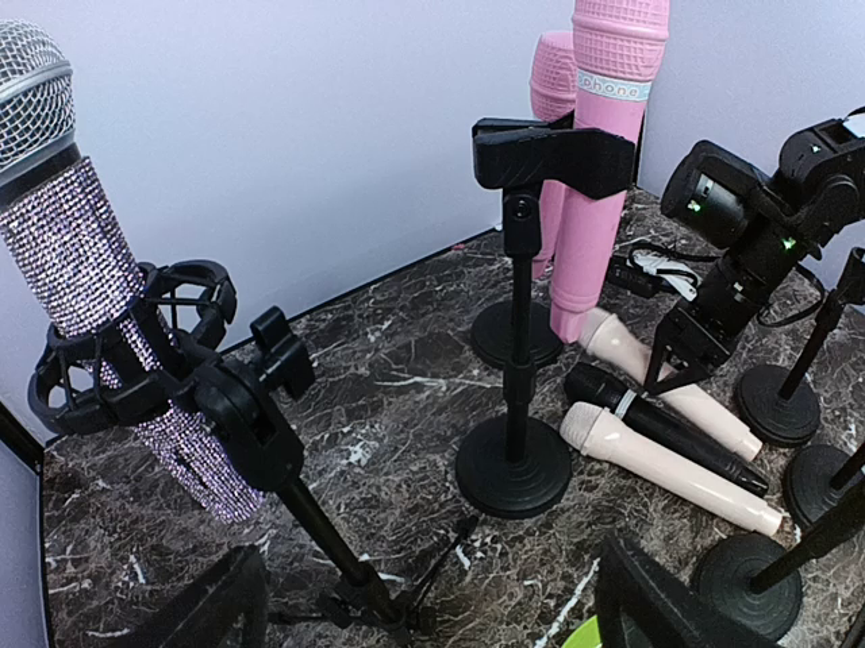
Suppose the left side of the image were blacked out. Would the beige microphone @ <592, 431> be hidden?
no
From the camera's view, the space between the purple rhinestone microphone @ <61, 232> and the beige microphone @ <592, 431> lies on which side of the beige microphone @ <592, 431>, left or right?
left
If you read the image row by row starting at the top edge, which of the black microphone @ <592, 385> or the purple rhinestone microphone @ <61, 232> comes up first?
the purple rhinestone microphone
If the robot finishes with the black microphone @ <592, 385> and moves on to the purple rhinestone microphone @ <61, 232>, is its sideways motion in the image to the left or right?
left
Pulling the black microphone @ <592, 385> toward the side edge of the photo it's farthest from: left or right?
left
